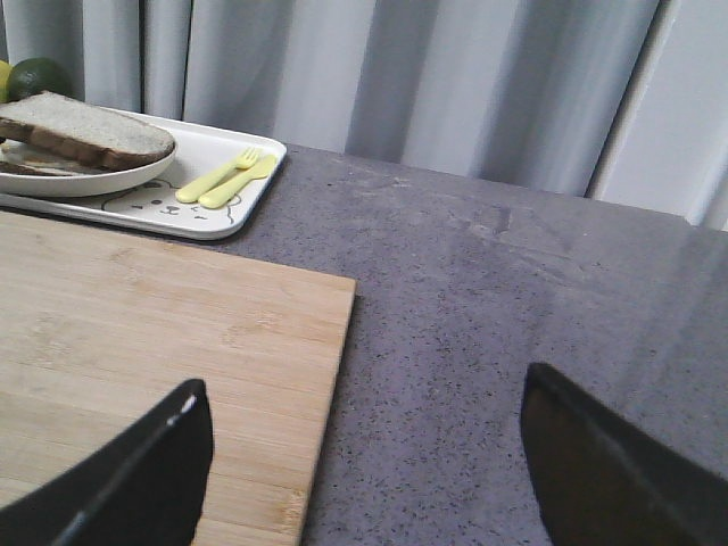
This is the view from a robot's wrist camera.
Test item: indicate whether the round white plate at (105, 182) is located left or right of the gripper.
left

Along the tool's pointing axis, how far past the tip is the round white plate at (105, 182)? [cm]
38.1

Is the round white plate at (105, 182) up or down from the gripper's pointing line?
down

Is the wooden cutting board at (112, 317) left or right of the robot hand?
left

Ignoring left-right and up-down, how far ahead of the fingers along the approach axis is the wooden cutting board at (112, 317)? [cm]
22.0

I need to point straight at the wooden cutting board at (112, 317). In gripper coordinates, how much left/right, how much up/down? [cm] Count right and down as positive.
[-16.1, 8.8]

